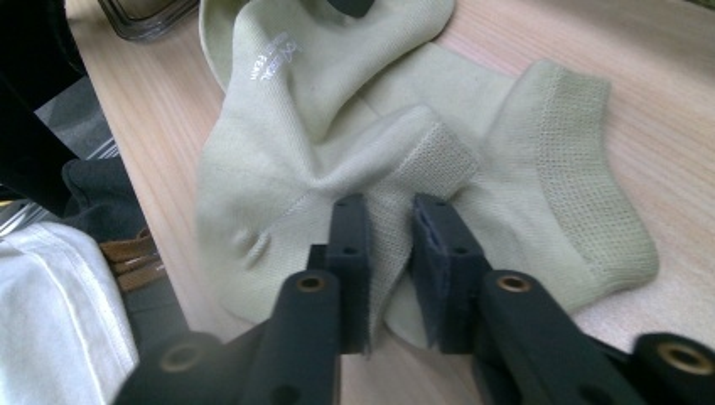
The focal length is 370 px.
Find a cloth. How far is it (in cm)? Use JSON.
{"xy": [363, 112], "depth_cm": 13.9}
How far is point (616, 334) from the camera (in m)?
0.09
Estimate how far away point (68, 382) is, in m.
0.16
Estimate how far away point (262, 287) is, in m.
0.10
